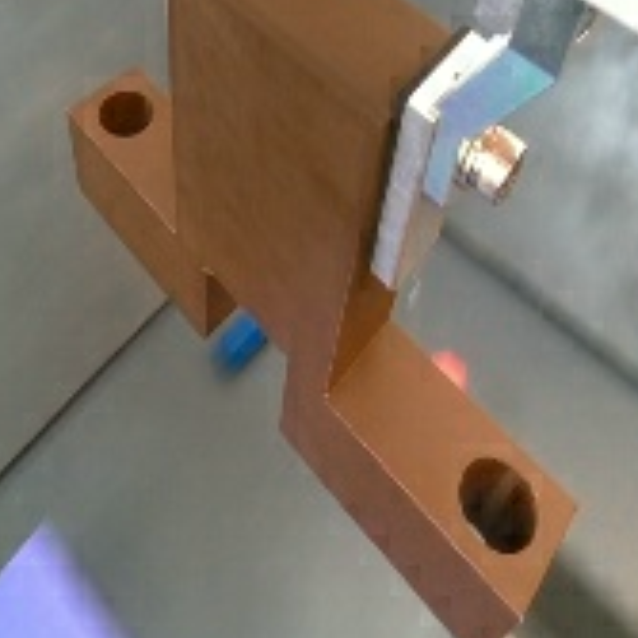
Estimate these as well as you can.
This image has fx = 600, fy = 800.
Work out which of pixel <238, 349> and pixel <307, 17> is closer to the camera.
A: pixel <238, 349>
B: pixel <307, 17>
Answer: B
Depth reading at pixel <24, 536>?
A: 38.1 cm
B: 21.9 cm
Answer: A
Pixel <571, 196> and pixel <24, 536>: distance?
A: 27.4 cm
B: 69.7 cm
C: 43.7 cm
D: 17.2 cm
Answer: C
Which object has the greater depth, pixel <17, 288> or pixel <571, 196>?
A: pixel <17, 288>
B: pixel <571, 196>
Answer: B
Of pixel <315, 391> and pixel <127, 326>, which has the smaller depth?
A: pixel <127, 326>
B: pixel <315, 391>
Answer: B
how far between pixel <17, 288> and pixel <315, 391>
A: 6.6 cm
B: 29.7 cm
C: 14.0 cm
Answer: B
